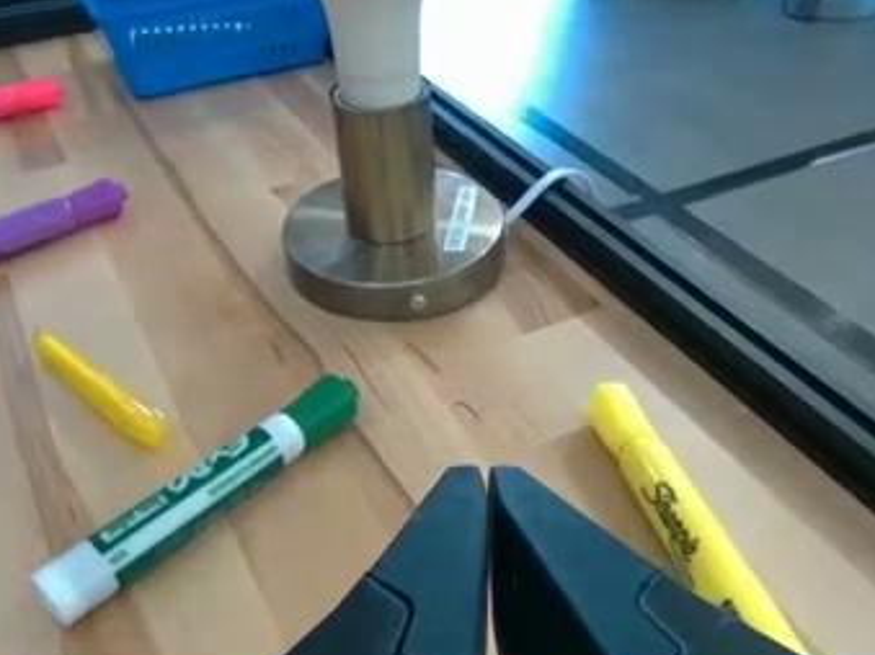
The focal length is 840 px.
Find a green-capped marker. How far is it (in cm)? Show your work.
Location: (104, 563)
Endpoints: (44, 603), (358, 391)
Apparent size = sqrt((358 - 44)**2 + (603 - 391)**2) = 379 px
Real size ~ 12.0 cm
Distance = focal length * real size / apparent size = 840 * 12.0 / 379 = 26.6 cm
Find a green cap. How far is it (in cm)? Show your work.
Location: (323, 411)
Endpoints: (298, 425), (354, 388)
Apparent size = sqrt((354 - 298)**2 + (425 - 388)**2) = 67 px
Real size ~ 2.4 cm
Distance = focal length * real size / apparent size = 840 * 2.4 / 67 = 30.1 cm
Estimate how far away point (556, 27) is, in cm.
299.6
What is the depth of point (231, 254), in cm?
38.8
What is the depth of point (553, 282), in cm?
36.8
